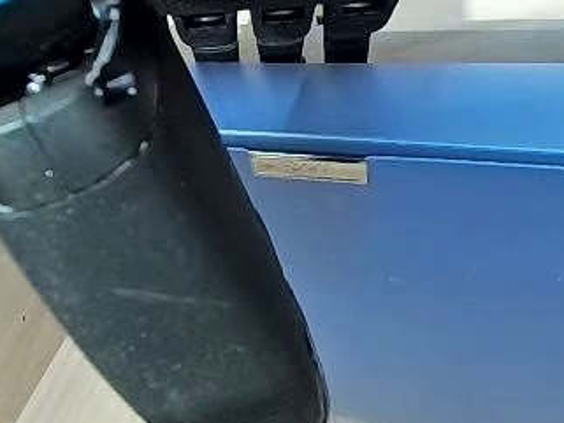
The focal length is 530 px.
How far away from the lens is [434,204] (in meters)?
0.131

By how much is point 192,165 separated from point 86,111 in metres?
0.015

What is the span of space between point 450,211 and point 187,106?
88 mm

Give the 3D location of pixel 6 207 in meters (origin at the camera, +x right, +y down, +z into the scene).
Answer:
(-0.030, 0.000, 0.054)

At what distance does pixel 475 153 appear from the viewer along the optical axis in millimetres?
118

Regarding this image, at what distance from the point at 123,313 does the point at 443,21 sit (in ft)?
0.535

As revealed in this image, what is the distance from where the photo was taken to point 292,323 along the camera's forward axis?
0.080 m

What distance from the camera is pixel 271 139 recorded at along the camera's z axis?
0.404 feet

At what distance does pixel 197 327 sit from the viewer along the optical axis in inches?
2.65

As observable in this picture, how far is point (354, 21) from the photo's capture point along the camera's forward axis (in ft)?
0.403

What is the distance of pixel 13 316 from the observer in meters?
0.382

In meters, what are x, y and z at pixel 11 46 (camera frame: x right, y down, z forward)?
(-0.028, -0.017, 0.052)

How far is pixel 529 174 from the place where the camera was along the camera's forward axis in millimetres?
118

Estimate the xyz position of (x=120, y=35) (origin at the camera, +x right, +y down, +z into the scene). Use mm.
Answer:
(-17, -18, 53)

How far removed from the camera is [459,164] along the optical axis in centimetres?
11.9

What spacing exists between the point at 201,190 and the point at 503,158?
7.8 centimetres

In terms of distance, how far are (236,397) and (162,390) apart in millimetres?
10
